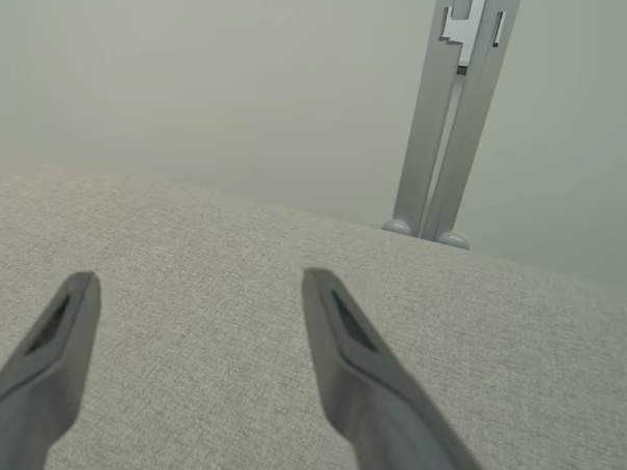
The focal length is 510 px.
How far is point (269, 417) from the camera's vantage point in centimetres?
23.4

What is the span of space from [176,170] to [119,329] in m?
0.573

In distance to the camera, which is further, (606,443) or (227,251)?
(227,251)

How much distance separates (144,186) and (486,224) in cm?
43.6

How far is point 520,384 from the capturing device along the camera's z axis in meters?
0.281

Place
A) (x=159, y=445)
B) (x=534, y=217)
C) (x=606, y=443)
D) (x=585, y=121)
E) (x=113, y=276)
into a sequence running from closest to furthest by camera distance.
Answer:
(x=159, y=445) < (x=606, y=443) < (x=113, y=276) < (x=585, y=121) < (x=534, y=217)

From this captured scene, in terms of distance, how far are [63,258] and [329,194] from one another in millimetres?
470

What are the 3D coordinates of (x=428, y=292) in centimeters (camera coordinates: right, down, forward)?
(7.0, 3.7, 34.9)

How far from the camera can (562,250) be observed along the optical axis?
0.686 m

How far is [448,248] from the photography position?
421 mm

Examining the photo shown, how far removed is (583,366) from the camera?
0.998ft

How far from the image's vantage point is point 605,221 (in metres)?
0.656

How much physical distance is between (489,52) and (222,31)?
0.325 metres

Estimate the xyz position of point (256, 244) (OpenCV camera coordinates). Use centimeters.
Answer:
(-4.1, 0.7, 37.4)

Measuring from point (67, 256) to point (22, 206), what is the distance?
0.343 ft

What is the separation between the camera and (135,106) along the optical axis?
78.4 centimetres

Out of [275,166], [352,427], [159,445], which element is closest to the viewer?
[352,427]

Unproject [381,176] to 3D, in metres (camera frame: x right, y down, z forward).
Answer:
(0.085, -0.076, 0.714)

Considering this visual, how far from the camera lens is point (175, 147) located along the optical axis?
79.2 centimetres

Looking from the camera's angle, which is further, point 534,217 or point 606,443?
point 534,217

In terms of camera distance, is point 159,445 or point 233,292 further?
point 233,292

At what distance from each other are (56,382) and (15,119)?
99.5 cm

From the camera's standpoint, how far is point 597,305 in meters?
0.373
